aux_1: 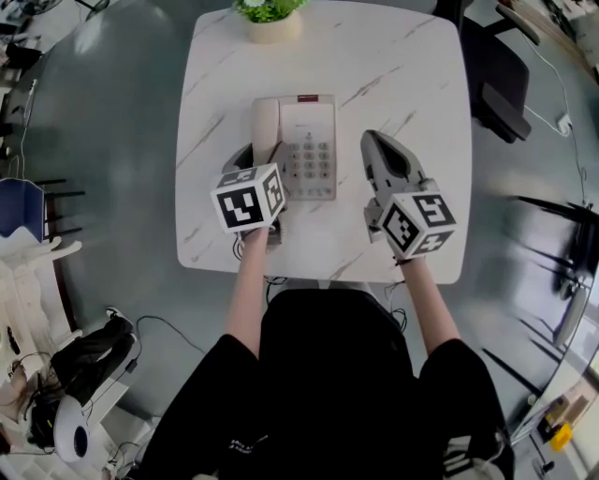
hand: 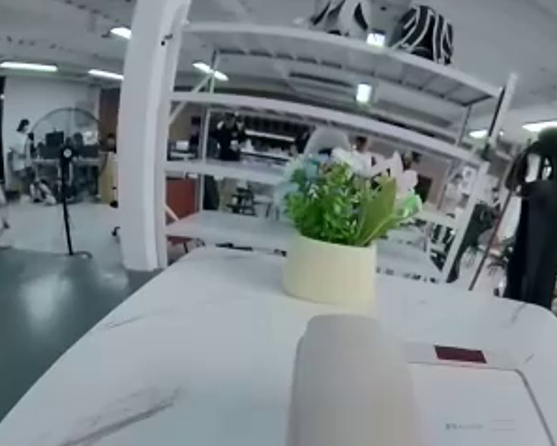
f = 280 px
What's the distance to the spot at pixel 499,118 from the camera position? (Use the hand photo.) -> About 4.5 feet from the camera.
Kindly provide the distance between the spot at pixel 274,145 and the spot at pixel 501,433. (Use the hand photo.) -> roughly 21.6 feet
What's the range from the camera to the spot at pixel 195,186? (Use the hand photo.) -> The spot at pixel 195,186 sits about 8.3 feet away.
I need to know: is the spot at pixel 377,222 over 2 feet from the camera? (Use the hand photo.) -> no
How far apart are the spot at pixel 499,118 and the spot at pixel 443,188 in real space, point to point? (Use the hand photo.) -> The distance is about 2.6 feet.
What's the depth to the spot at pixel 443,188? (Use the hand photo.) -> Looks like 6.8 feet.
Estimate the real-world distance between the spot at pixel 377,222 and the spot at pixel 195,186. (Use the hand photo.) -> Around 7.8 feet.
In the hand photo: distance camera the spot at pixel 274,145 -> Around 21.1 feet.
